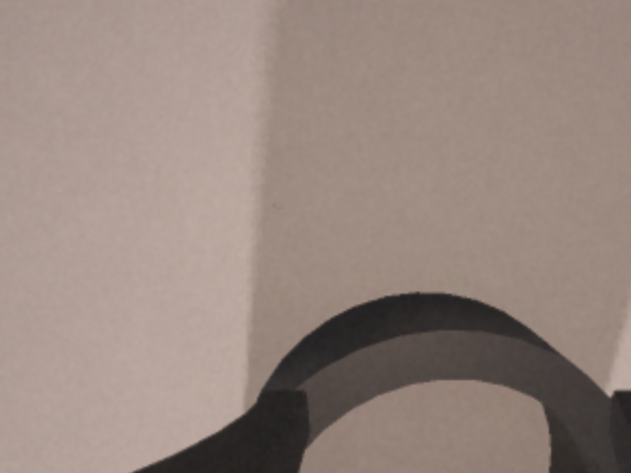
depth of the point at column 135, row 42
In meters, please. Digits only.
0.184

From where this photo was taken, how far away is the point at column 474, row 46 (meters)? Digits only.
0.179

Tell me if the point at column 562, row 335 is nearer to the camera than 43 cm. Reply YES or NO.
YES.

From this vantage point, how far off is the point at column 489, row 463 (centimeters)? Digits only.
18.8

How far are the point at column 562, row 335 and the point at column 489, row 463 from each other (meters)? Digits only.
0.042

